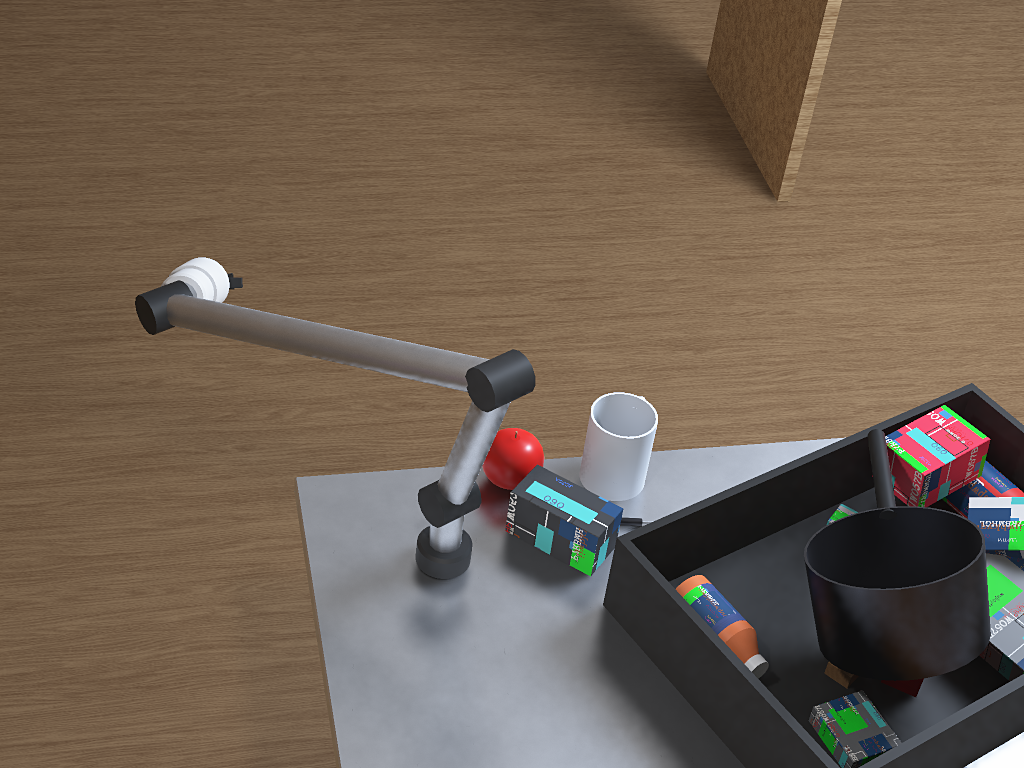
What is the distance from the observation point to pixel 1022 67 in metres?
4.492

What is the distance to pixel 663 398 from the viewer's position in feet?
10.858

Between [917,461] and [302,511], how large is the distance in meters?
0.775

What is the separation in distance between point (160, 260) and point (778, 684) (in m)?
1.953

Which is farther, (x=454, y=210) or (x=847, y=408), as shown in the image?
(x=454, y=210)

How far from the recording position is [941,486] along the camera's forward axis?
2.098 meters

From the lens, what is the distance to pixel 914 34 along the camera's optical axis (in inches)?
179.96

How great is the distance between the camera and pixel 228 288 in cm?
220.0

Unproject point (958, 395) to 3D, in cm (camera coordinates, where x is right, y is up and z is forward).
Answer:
(59.5, -1.5, 220.5)

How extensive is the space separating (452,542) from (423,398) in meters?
1.248

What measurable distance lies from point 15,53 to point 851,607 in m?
2.921

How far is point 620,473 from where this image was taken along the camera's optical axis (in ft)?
6.977

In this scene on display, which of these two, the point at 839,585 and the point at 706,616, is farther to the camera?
the point at 706,616

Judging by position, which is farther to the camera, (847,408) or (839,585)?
(847,408)

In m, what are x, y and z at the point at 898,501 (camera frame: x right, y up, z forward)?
(0.516, -0.157, 2.209)

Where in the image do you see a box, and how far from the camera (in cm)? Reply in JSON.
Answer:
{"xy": [853, 729], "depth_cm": 187.9}

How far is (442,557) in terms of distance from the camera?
2.007 m

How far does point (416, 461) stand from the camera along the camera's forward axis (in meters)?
3.102
